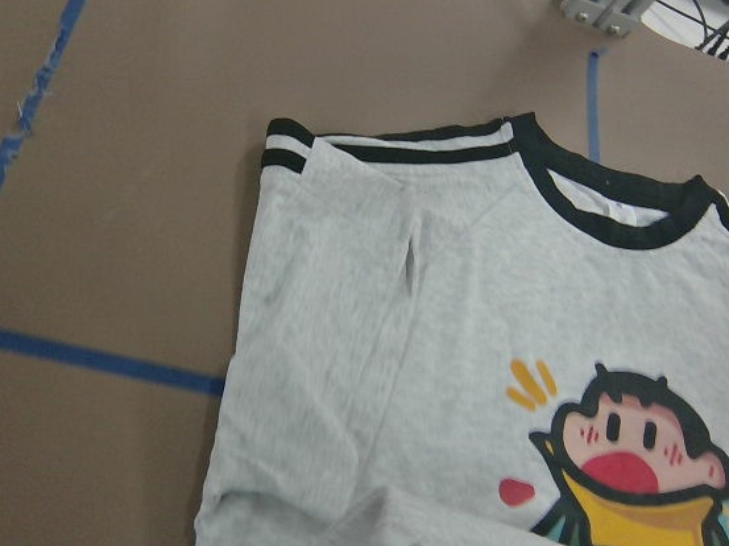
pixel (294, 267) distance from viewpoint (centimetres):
38
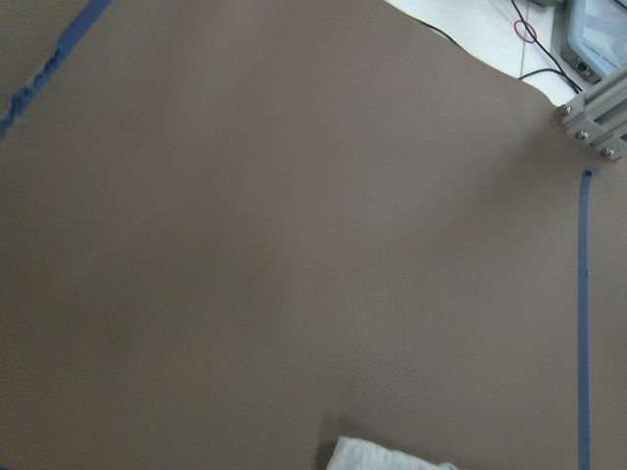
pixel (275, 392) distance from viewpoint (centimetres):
24
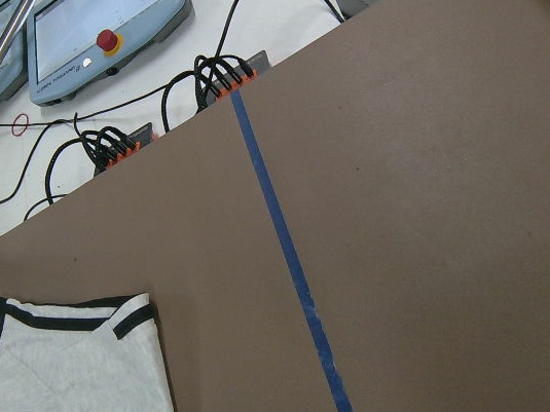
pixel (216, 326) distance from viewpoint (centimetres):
38
